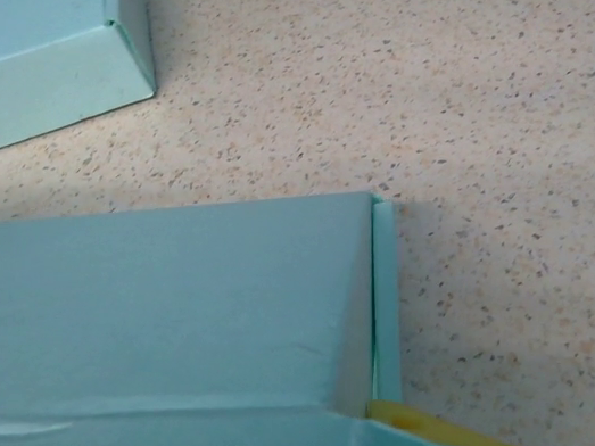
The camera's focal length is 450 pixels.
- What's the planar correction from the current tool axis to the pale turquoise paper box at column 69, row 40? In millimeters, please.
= left 139 and up 72
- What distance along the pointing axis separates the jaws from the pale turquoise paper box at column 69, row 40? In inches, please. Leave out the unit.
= 7
